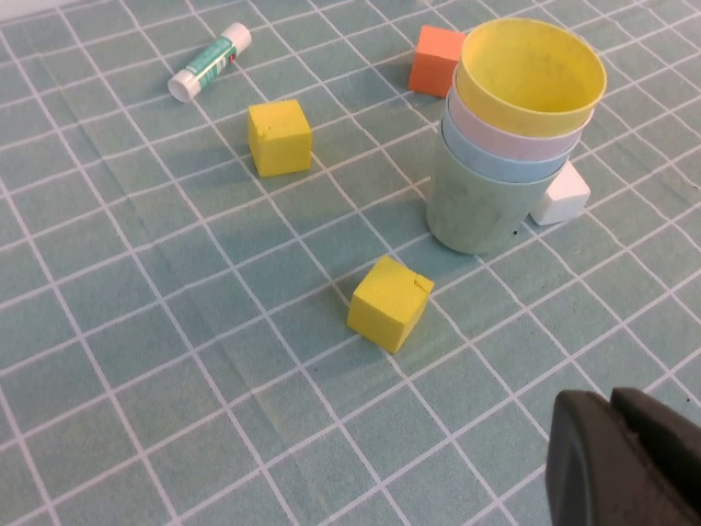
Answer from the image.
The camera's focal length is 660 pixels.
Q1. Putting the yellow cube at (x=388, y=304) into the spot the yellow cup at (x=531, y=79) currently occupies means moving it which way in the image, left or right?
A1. right

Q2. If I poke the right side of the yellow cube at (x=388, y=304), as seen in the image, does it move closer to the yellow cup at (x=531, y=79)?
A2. no

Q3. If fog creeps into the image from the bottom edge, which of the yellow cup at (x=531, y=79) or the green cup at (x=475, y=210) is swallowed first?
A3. the green cup

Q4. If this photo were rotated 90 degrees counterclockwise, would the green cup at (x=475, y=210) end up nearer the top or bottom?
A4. top

